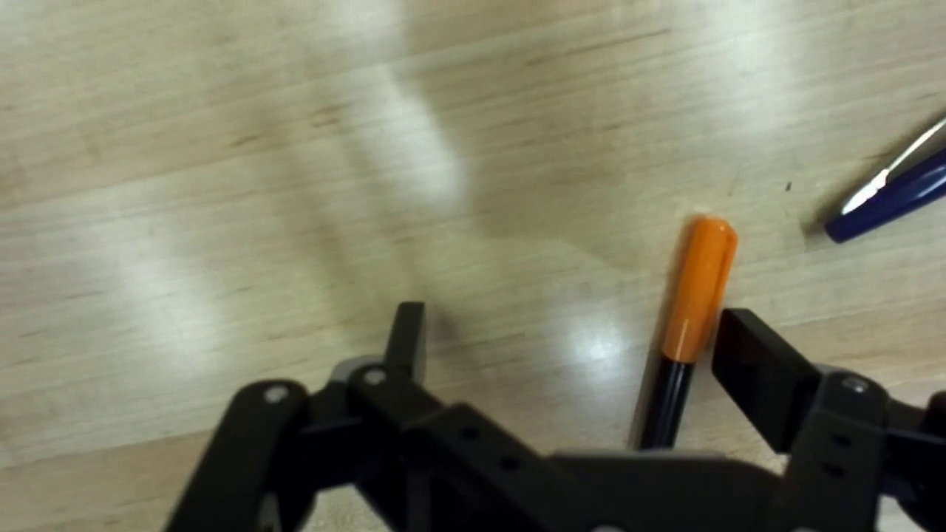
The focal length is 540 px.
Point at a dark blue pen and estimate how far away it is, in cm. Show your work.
Position in the image: (888, 198)
Edges: (881, 170), (915, 209)
Size in the image = √((915 − 881)² + (209 − 170)²) = 52 px
True size ≈ 1.3 cm
Depth = focal length × true size ÷ size in the image = 540 × 1.3 ÷ 52 = 13.5 cm
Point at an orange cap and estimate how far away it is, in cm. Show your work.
Position in the image: (714, 239)
Edges: (680, 362), (719, 219)
Size in the image = √((719 − 680)² + (362 − 219)²) = 148 px
True size ≈ 4.2 cm
Depth = focal length × true size ÷ size in the image = 540 × 4.2 ÷ 148 = 15.3 cm
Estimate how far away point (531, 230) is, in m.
0.15
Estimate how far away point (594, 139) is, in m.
0.14
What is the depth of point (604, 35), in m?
0.14
